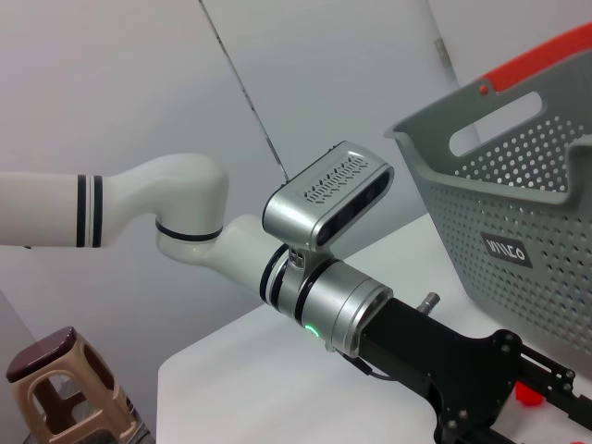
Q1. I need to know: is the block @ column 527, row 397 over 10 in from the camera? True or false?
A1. true

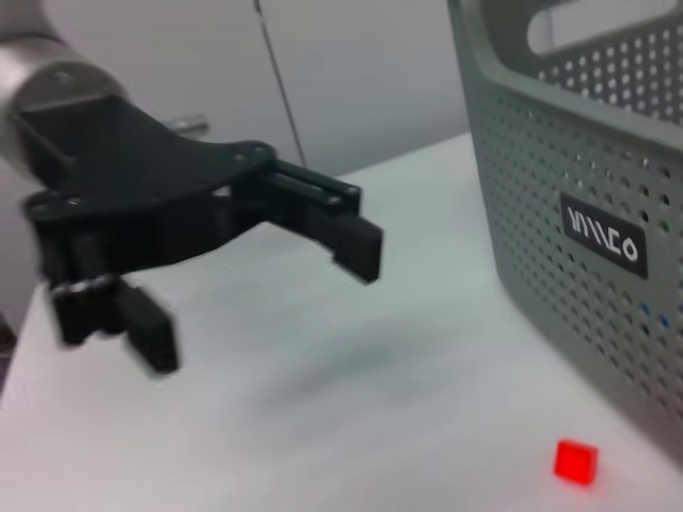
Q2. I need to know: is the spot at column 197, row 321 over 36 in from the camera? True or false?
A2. false

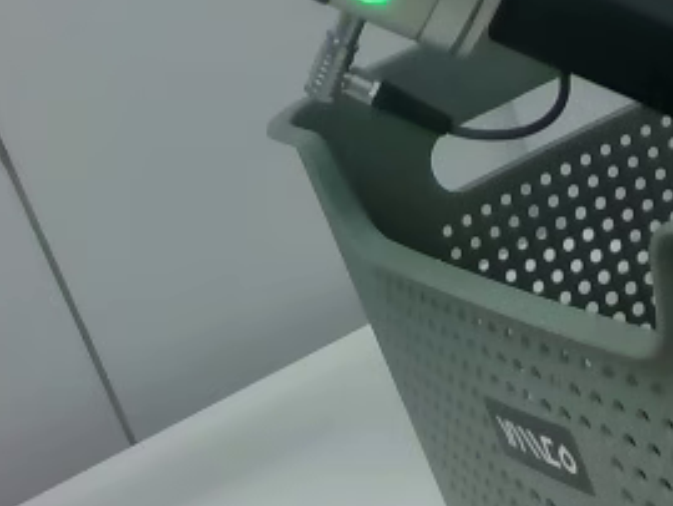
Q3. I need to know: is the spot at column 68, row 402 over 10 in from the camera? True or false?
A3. true

